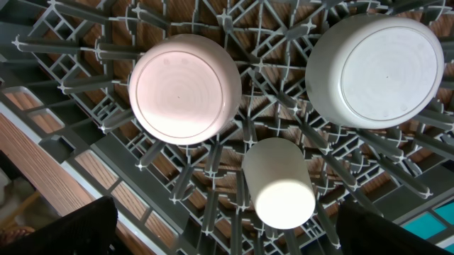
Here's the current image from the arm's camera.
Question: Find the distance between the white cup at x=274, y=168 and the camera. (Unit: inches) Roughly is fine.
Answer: 9

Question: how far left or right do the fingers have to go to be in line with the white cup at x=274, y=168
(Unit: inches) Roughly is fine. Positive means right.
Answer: 2

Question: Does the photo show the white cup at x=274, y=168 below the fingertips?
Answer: no

